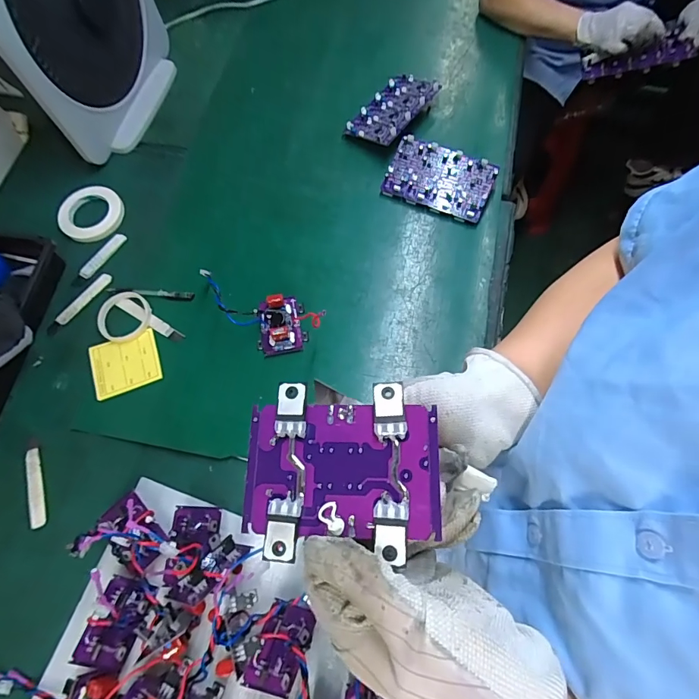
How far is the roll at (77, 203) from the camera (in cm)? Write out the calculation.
Edges: (57, 214), (124, 214)
Actual span across the view: about 12.9 cm
Span in the image = 124 - 57 = 67 px
Focal length: about 430 px
Depth = focal length * actual span / span in the image = 430 * 12.9 / 67 = 82.8 cm
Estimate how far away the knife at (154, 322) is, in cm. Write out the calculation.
Edges: (120, 301), (181, 339)
Actual span across the view: about 12.3 cm
Span in the image = sqrt((181 - 120)^2 + (339 - 301)^2) = 72 px
Depth = focal length * actual span / span in the image = 430 * 12.3 / 72 = 73.5 cm
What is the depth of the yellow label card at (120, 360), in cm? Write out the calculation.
Edges: (91, 375), (158, 353)
Actual span across the view: about 11.7 cm
Span in the image = sqrt((158 - 91)^2 + (375 - 353)^2) = 71 px
Depth = focal length * actual span / span in the image = 430 * 11.7 / 71 = 70.9 cm
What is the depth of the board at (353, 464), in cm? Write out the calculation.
Edges: (245, 474), (439, 474)
Actual span across the view: about 9.6 cm
Span in the image = 439 - 245 = 194 px
Depth = focal length * actual span / span in the image = 430 * 9.6 / 194 = 21.3 cm
